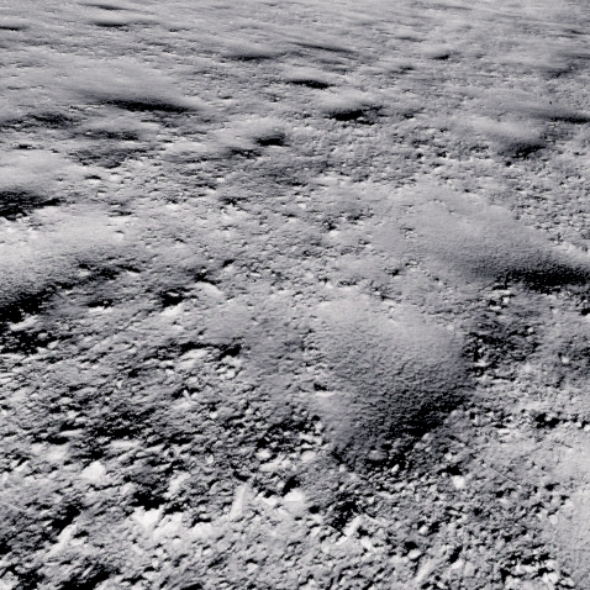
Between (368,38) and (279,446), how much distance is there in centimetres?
840

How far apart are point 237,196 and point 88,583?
98.6 inches

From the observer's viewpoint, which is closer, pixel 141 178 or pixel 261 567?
pixel 261 567

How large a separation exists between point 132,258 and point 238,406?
1.26 metres

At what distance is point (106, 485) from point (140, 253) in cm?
142

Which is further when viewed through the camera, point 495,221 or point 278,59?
point 278,59

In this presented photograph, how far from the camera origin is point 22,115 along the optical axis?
3.62 meters

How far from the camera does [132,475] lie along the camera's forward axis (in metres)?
1.70

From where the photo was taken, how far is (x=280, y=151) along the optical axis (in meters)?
3.86

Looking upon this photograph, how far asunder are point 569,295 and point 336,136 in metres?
2.83

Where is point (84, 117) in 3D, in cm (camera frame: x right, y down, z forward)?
(-196, -168, 375)

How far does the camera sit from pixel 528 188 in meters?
3.86

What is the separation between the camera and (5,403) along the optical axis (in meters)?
1.88

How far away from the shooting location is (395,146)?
4.27 metres

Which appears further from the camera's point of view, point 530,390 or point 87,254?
point 87,254

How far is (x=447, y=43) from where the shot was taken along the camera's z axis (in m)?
7.88

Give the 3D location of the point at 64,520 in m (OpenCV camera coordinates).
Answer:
(-0.83, 0.81, 1.58)

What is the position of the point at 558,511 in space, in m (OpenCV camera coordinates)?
(1.15, 0.94, 1.71)

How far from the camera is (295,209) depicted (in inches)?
125

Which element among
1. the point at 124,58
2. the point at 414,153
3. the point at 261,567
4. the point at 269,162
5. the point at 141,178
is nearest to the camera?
the point at 261,567

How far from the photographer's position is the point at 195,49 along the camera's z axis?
570 cm

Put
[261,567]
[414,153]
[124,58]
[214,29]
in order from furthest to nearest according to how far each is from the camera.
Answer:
[214,29]
[124,58]
[414,153]
[261,567]

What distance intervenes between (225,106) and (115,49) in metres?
2.11
